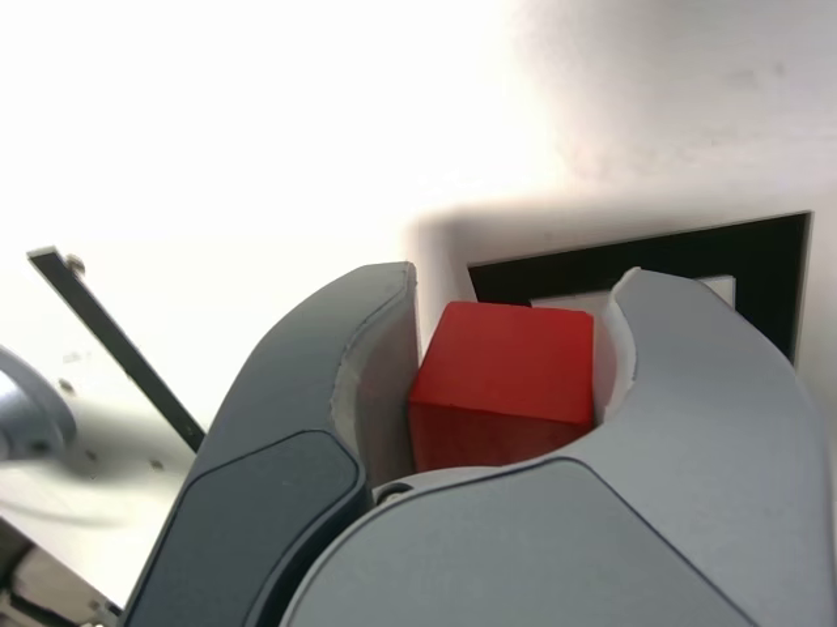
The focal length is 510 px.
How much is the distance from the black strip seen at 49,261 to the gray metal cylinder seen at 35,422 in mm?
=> 118
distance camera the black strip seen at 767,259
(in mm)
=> 148
